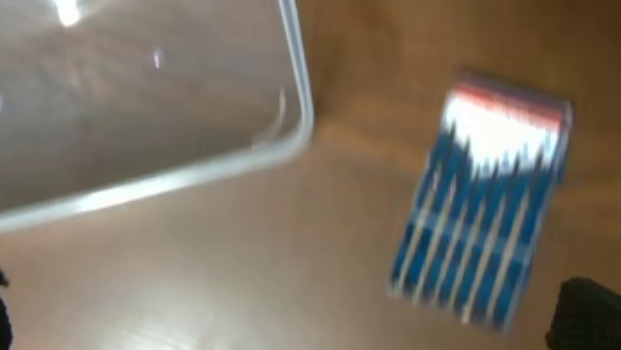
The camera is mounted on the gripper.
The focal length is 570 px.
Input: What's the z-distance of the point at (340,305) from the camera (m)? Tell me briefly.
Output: 0.353 meters, roughly.
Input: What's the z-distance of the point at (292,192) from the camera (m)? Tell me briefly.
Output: 0.358 meters, roughly.
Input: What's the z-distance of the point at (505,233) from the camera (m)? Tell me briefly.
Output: 0.341 meters, roughly.
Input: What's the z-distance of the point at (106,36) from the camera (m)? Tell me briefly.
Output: 0.372 meters, roughly.
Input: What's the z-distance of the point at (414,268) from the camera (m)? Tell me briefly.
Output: 0.347 meters, roughly.
